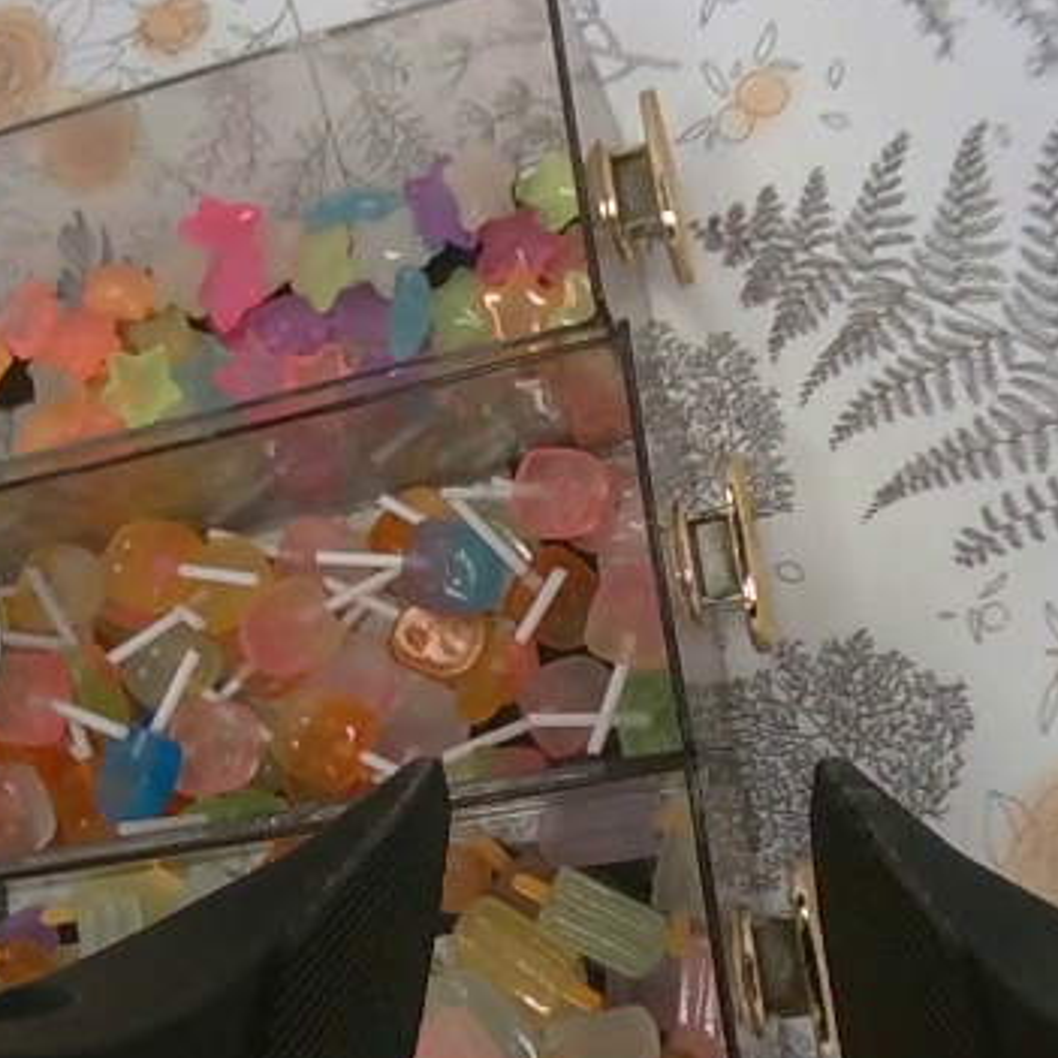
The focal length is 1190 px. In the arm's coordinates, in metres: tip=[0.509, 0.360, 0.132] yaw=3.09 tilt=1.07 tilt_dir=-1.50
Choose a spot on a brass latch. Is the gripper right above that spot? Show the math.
Brass latch: pixel (631, 182)
Where the gripper would land: (744, 815)
Error right in the image ~ -0.017 m
Error up in the image ~ 0.130 m
Image right, in the arm's axes = (cos(yaw), sin(yaw)) = (cos(3.09), sin(3.09)) = (-0.999, 0.052)
Image up, in the arm's axes = (-sin(yaw), cos(yaw)) = (-0.052, -0.999)
Move = error right * image right + error up * image up = -0.017 * (-0.999, 0.052) + 0.130 * (-0.052, -0.999) = (0.010, -0.131) m
Target = tip + move = (0.509, 0.360) + (0.010, -0.131) = (0.519, 0.229) m
Length of the move = sqrt(0.010**2 + (-0.131)**2) = 0.131 m
Lined up (within 0.02 m)? 0.131 >= 0.02, so no
